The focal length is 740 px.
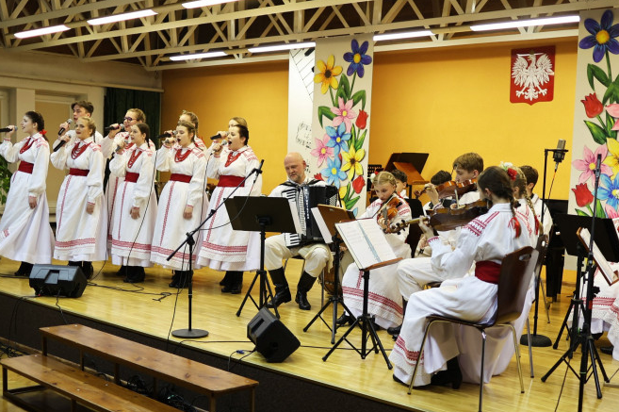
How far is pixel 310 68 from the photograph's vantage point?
10.8 metres

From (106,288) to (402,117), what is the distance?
5.54m

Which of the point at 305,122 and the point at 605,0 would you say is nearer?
the point at 605,0

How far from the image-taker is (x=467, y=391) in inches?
155

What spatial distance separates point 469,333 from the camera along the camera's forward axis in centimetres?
412

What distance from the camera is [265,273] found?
5516 millimetres

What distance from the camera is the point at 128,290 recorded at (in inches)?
270

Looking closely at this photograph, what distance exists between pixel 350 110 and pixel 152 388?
5.53 metres

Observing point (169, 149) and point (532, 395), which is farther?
point (169, 149)

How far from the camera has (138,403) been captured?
4.15 meters

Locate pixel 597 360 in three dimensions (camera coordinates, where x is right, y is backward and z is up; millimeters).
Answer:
(1682, -4231, -901)

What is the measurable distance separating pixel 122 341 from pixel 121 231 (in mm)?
2687

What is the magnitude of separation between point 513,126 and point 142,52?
5.69 m

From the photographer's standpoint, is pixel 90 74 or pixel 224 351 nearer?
pixel 224 351

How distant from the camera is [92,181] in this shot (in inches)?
284

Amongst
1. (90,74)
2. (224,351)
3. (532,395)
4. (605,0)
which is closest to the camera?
(532,395)

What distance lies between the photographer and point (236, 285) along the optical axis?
6.96 metres

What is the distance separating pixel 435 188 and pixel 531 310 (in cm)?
215

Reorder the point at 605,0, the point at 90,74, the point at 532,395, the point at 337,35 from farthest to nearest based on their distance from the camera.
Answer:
the point at 90,74, the point at 337,35, the point at 605,0, the point at 532,395

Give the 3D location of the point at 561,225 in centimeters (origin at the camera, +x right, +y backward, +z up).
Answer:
(157, -453, -12)

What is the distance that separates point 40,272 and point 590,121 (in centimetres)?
549

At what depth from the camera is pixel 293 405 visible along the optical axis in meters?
4.17

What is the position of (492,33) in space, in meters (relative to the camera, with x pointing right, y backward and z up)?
(2.39, -9.66, 2.25)
